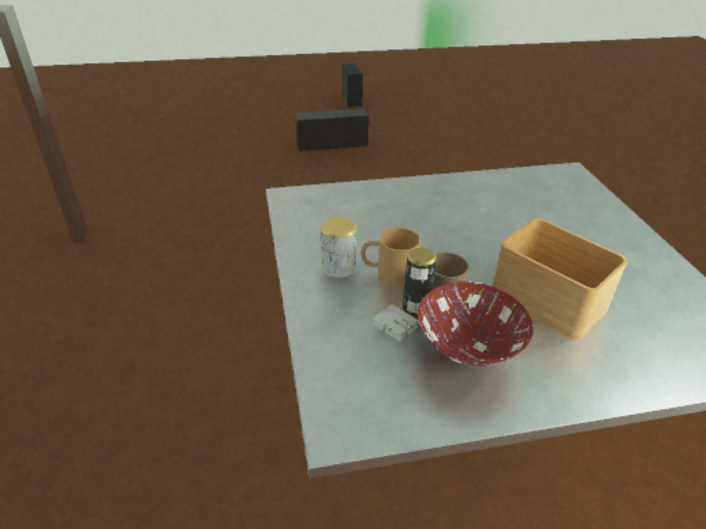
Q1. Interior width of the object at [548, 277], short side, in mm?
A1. 130 mm

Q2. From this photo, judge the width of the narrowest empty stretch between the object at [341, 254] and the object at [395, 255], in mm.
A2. 11 mm

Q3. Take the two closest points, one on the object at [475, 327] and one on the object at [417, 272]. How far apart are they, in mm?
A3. 15 mm

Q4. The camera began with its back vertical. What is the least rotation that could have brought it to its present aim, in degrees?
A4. 38 degrees

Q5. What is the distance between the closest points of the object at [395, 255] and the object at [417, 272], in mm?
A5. 42 mm

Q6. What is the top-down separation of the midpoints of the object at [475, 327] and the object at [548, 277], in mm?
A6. 235 mm

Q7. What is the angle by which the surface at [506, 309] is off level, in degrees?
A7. 56 degrees

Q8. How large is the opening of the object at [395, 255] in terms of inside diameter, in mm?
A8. 78 mm

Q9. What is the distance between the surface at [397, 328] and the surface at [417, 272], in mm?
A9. 111 mm

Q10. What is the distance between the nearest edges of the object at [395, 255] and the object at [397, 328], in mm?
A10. 75 mm

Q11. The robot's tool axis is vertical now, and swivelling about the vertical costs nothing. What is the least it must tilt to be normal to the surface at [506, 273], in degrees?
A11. 90 degrees

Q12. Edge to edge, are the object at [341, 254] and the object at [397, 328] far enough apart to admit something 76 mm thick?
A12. Yes

